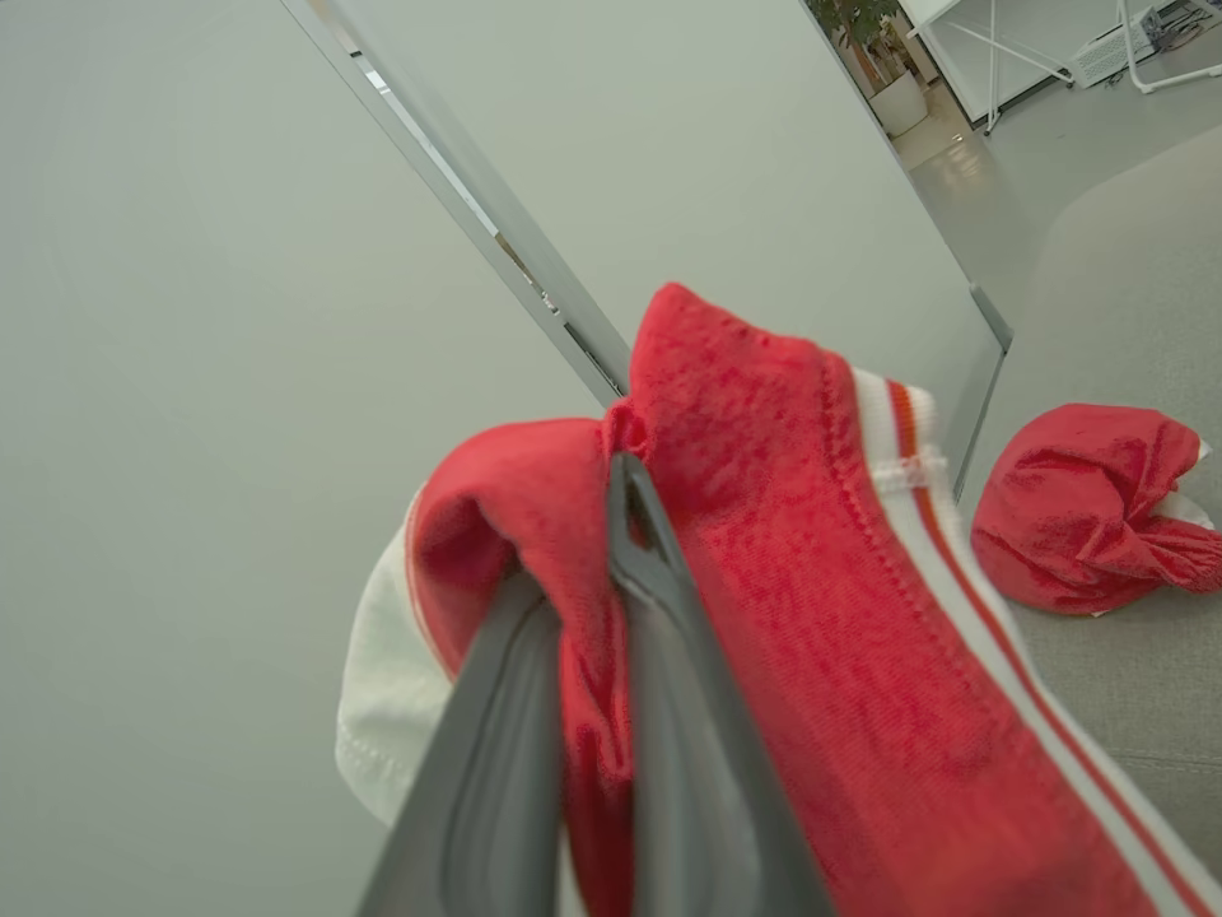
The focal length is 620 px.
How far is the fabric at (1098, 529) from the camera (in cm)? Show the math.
Real size ≈ 14.7 cm
Opposite edges: (1074, 404), (1113, 608)
Apparent size = √((1113 − 1074)² + (608 − 404)²) = 208 px
Depth = focal length × real size / apparent size = 620 × 14.7 / 208 = 43.8 cm
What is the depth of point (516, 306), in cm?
67.6
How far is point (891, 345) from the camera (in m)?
1.099
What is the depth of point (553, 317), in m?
0.704
